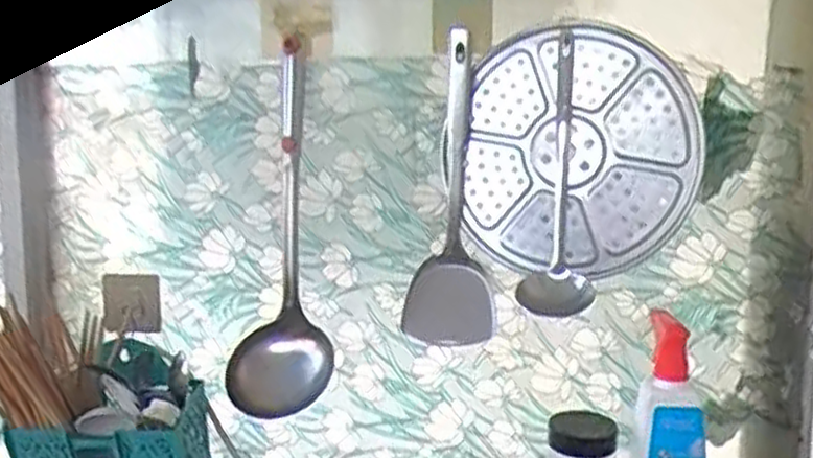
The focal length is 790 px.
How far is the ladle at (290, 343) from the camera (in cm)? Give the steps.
Edges: (298, 35), (233, 404)
Physical size ≈ 36.4 cm
Apparent size = √((298 − 233)² + (404 − 35)²) = 375 px
Depth = focal length × physical size ÷ apparent size = 790 × 36.4 ÷ 375 = 76.7 cm
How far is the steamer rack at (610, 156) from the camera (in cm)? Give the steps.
Edges: (590, 22), (590, 279)
Physical size ≈ 25.0 cm
Apparent size = 279 − 22 = 257 px
Depth = focal length × physical size ÷ apparent size = 790 × 25.0 ÷ 257 = 76.8 cm
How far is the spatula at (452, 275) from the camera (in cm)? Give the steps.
Edges: (467, 29), (415, 338)
Physical size ≈ 31.3 cm
Apparent size = √((467 − 415)² + (338 − 29)²) = 313 px
Depth = focal length × physical size ÷ apparent size = 790 × 31.3 ÷ 313 = 79.0 cm
